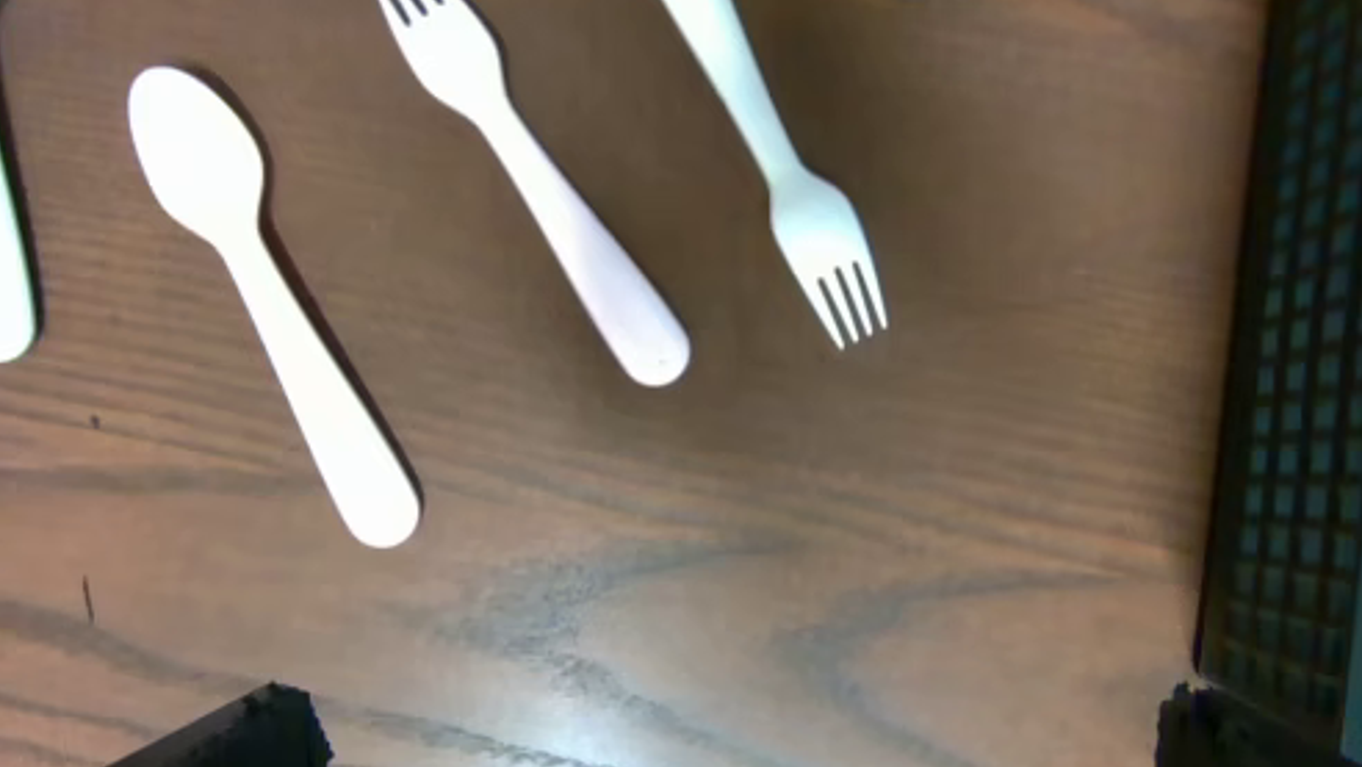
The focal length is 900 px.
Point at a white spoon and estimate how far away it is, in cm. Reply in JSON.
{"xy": [200, 156], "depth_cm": 27.9}
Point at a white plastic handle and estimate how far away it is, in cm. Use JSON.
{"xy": [347, 444], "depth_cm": 27.7}
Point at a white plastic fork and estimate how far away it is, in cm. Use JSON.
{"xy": [820, 236], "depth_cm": 28.4}
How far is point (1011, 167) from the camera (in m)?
0.30
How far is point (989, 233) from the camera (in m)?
0.29
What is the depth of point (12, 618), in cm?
27.1
